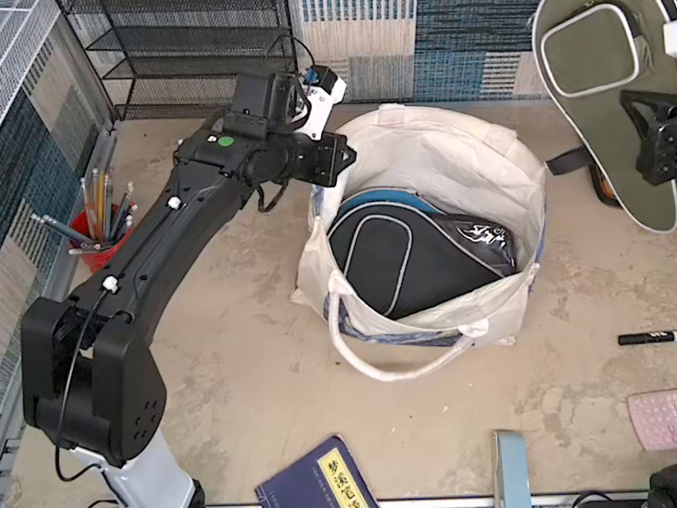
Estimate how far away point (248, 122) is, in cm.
65.3
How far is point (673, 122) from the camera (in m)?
0.524
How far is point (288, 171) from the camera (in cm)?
71.6
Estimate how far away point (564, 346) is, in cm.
91.7
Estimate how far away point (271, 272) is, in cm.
99.6
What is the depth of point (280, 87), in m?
0.673
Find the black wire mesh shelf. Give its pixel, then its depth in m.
(203, 18), 1.117 m
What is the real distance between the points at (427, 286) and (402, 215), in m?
0.107
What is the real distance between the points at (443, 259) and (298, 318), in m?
0.254
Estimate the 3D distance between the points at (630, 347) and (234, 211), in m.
0.658
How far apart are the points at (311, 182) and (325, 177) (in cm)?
2.4
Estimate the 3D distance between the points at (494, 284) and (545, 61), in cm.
27.8
